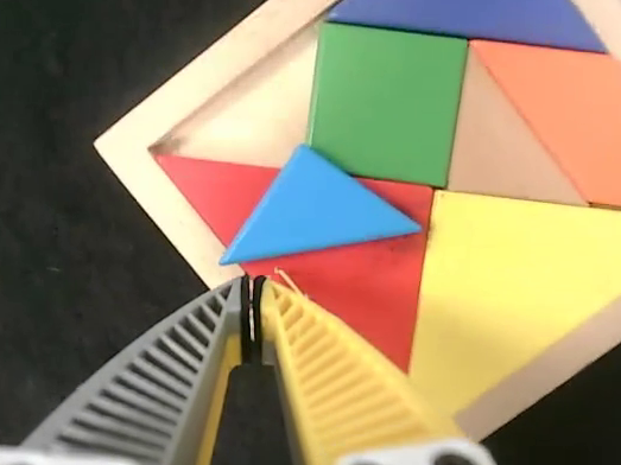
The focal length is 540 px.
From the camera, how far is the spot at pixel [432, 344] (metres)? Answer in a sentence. From the lens, the spot at pixel [432, 344] is about 0.14 m away.
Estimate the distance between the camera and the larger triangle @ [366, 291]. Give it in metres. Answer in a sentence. The larger triangle @ [366, 291] has a depth from the camera of 0.14 m.
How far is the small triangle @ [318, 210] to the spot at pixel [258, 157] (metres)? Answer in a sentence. Taking depth into account, the small triangle @ [318, 210] and the spot at pixel [258, 157] are 0.02 m apart.
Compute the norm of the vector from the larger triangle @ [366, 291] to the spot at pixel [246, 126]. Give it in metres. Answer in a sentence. The actual distance between the larger triangle @ [366, 291] and the spot at pixel [246, 126] is close to 0.05 m.
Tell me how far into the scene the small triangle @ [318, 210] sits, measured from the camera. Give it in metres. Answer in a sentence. The camera is separated from the small triangle @ [318, 210] by 0.13 m.
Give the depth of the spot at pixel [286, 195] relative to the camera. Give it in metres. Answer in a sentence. Along the camera's viewing axis, the spot at pixel [286, 195] is 0.13 m out.
